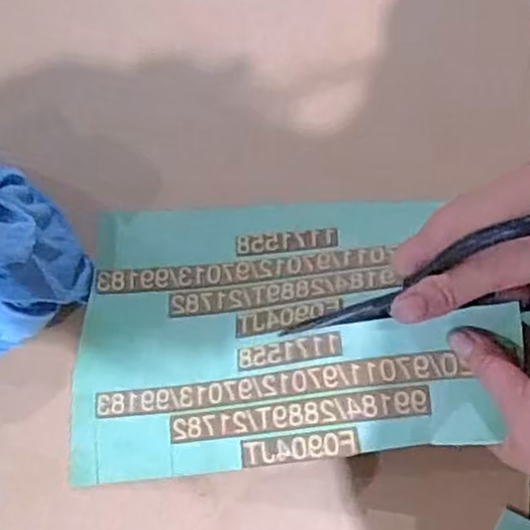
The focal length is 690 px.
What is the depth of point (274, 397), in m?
0.39
